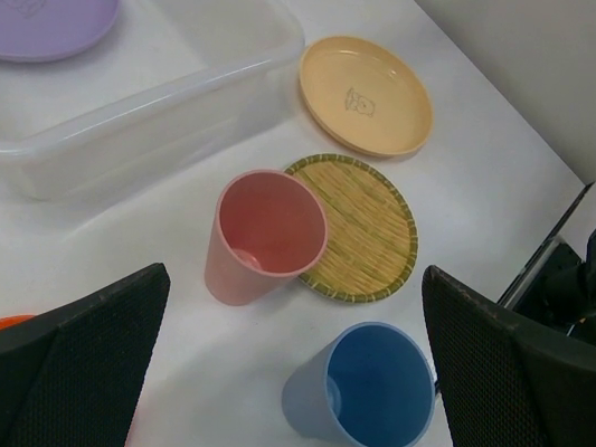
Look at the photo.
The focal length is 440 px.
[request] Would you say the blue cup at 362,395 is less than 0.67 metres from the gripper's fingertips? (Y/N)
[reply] Y
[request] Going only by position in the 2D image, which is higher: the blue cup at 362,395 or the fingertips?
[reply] the fingertips
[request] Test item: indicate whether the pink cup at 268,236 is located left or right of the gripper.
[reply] left
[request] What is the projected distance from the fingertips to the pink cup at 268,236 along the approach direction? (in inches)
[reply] 6.4 inches
